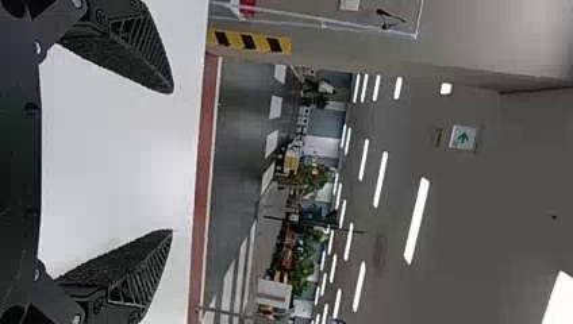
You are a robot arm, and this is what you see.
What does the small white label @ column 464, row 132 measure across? Looks like 0.24 metres.
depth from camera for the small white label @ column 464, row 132 I'd say 2.91 metres.
